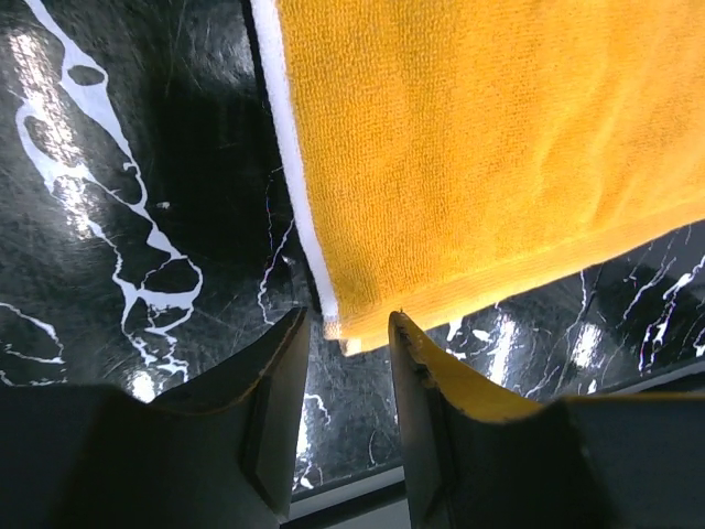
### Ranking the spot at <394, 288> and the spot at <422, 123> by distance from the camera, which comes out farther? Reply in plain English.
Probably the spot at <394, 288>.

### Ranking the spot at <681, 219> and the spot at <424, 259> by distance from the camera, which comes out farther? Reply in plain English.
The spot at <681, 219> is the more distant one.

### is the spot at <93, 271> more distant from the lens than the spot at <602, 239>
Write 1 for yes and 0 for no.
0

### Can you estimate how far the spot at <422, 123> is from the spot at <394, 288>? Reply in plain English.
It's about 61 millimeters.

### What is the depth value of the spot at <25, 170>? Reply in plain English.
About 111 millimeters.

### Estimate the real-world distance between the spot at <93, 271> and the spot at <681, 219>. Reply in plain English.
My estimate is 255 millimeters.

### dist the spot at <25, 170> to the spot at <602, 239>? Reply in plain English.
Just about 215 millimeters.

